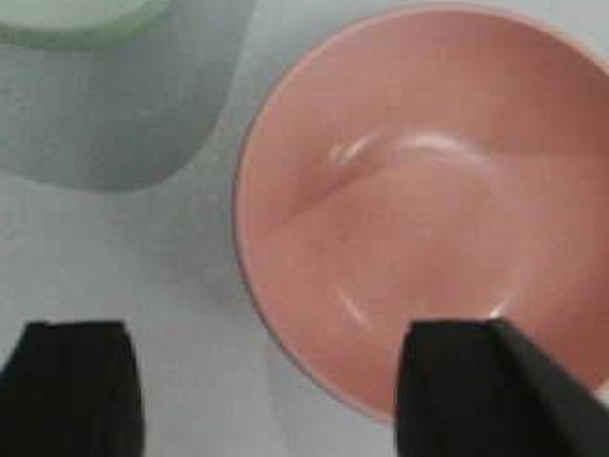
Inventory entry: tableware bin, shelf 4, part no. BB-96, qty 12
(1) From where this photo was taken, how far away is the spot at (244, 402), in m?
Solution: around 0.321 m
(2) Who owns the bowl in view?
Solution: Can't tell who owns it from a photo.
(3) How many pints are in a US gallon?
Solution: There are 8 pints in a US gallon.
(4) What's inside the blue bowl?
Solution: The bowl is pink, not blue, and it's empty
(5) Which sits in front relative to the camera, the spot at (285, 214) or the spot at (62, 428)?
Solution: the spot at (62, 428)
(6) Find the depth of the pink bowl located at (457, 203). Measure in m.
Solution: around 0.318 m
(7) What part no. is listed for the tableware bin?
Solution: BB-96
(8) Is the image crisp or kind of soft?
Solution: Soft and a bit blurry
